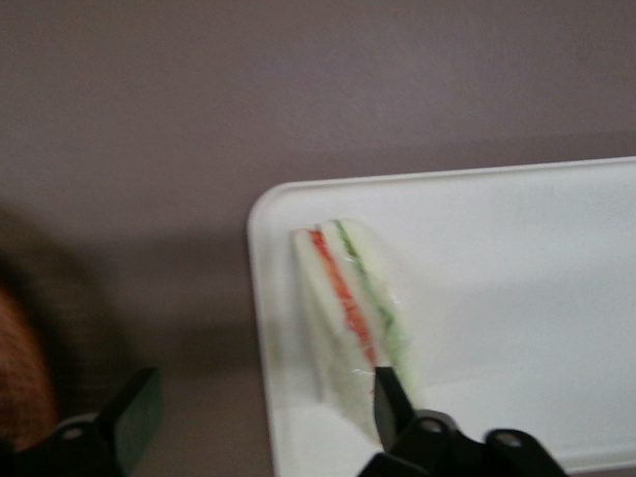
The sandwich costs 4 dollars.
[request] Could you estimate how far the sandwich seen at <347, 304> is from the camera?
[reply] 11.5 in.
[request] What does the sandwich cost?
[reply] The sandwich costs 4 dollars.
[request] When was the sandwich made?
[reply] I can't tell from the photo when the sandwich was made.
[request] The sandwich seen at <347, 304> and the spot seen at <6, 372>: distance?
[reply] 9.2 in.
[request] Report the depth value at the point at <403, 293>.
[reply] 12.3 in.
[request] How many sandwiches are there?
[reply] There is one sandwich.
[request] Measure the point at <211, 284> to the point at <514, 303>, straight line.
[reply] 9.6 in.
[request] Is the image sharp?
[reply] No, the image looks blurry.
